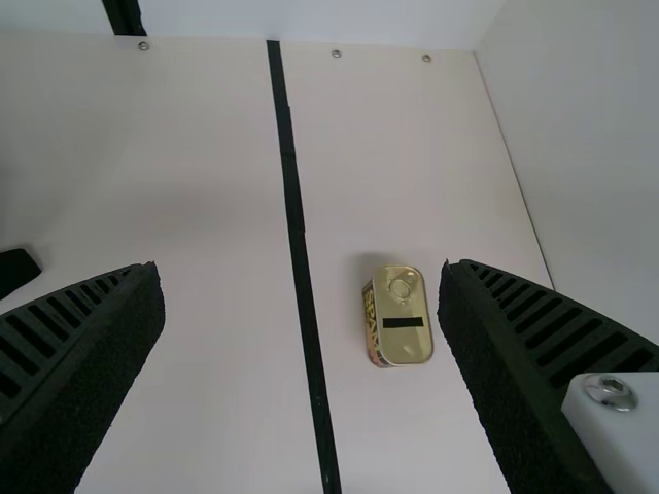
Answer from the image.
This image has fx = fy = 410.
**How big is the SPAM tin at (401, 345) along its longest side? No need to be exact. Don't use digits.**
Ten centimetres

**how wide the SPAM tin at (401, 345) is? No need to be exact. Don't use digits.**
Six centimetres

